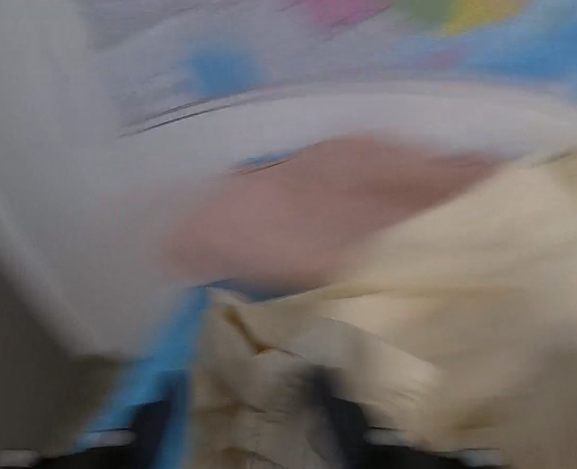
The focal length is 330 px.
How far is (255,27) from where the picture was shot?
36.6cm

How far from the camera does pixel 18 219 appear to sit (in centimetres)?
79.5

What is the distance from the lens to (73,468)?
47mm

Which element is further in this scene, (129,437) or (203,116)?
(203,116)

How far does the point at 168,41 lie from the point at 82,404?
1.296m

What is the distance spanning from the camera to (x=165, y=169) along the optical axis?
1.782 ft

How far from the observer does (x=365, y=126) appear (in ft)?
1.345

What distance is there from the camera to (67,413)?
97.0 centimetres

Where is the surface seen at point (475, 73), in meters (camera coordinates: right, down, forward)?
(0.233, -0.209, 0.319)

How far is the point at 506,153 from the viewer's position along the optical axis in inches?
14.03

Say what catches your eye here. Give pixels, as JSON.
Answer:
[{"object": "jacket", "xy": [511, 301]}, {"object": "cream sleeve cuff", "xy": [268, 406]}, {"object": "pink garment", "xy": [326, 205]}]

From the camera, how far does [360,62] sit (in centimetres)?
36.3

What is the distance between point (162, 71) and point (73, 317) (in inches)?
41.22

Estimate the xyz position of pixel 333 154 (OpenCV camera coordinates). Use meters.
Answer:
(0.053, -0.094, 0.368)

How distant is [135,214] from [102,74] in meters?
0.303

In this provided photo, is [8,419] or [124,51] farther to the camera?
[8,419]

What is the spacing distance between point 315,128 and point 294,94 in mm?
55

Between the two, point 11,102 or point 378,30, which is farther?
point 11,102
